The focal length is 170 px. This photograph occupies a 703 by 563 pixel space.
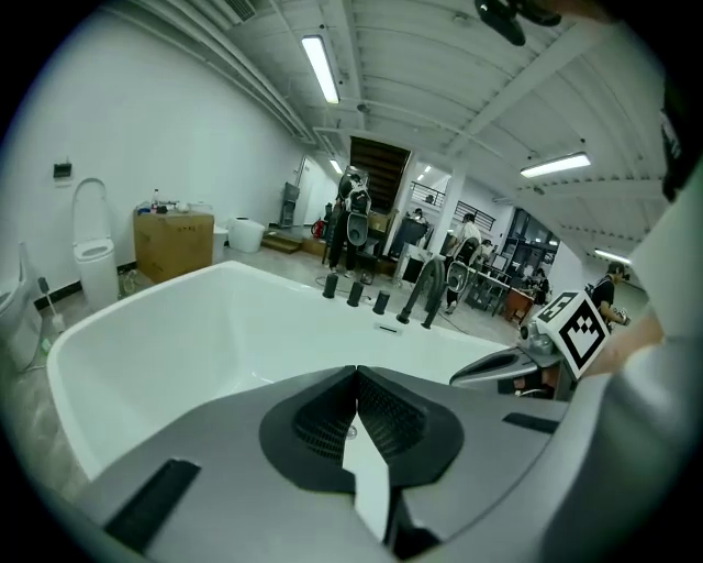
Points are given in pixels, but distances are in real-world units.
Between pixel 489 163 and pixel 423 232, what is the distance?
1.982 metres

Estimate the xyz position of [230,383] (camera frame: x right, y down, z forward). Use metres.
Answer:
(-0.521, 0.417, 0.538)

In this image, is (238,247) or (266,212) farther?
(266,212)

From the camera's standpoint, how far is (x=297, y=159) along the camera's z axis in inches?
139.77

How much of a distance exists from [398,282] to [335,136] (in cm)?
358.2

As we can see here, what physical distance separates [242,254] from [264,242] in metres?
0.710

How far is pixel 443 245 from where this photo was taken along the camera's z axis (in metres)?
3.151

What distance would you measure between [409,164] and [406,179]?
0.373 metres

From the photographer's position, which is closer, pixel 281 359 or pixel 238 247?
pixel 281 359

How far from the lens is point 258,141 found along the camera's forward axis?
2164 millimetres

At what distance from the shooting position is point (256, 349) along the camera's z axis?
0.621 m

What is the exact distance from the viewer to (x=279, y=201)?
3570 millimetres

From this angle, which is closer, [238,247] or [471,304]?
[238,247]

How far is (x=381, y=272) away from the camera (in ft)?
11.252

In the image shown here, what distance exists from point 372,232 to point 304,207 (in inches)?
124.67

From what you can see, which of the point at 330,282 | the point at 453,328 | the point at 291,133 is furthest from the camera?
the point at 291,133

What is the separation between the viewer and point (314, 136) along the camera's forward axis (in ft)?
9.747

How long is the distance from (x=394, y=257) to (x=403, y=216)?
0.987 meters

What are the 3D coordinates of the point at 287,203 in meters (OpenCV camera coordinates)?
(-1.638, -1.936, 3.647)

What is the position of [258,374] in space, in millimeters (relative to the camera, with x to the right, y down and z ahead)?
(-426, 403, 624)

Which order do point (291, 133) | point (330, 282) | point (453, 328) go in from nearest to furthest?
point (330, 282) < point (453, 328) < point (291, 133)

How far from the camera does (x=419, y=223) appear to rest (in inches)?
125.69

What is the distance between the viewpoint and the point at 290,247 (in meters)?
3.075
